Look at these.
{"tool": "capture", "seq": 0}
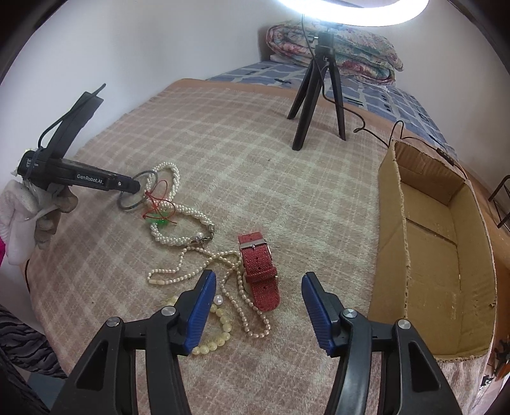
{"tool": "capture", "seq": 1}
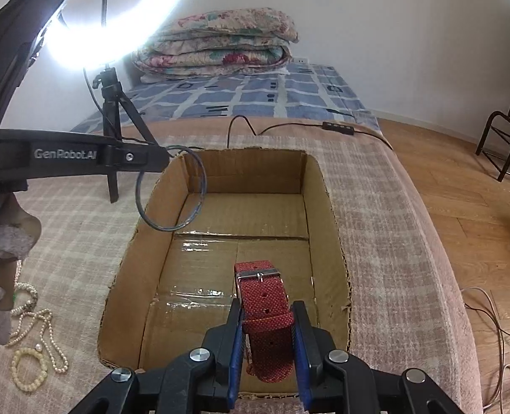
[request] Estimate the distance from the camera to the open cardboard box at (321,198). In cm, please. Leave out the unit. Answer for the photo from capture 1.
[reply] 25.4
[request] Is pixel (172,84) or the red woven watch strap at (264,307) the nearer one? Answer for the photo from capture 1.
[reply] red woven watch strap at (264,307)
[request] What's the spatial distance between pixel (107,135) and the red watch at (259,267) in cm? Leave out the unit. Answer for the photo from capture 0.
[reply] 49.7
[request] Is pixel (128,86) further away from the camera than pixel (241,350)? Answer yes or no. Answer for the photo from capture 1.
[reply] Yes
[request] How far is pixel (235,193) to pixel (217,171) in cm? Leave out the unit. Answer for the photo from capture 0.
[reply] 4.7
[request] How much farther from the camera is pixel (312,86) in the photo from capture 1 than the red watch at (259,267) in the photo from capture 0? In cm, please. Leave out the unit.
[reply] 78.0
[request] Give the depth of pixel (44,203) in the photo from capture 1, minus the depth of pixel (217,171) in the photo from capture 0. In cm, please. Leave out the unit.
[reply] 11.9
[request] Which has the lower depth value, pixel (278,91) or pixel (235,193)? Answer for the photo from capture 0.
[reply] pixel (235,193)
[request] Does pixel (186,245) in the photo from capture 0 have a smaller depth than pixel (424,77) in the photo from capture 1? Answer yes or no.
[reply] Yes
